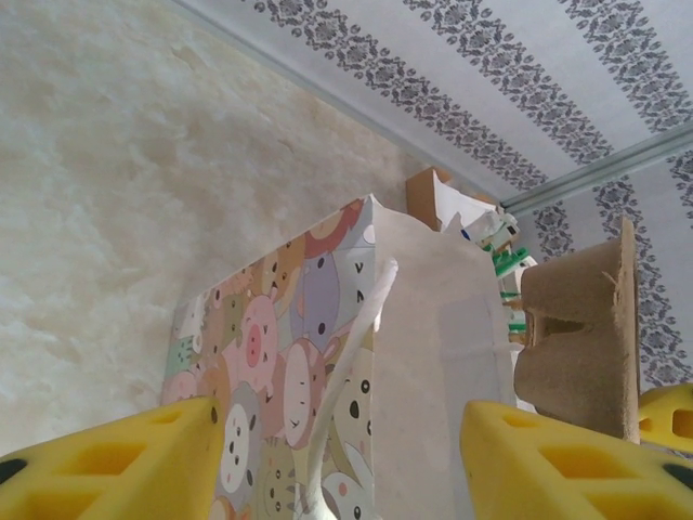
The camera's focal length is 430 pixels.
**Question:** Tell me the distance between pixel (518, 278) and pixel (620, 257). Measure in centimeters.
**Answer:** 33.9 cm

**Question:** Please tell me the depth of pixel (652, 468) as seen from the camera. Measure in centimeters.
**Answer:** 6.2 cm

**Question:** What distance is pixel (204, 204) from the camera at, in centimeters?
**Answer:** 46.2 cm

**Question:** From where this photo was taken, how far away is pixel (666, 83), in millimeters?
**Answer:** 686 mm

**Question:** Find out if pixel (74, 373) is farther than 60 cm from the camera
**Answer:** no

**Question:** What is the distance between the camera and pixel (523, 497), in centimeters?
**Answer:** 6.4 cm

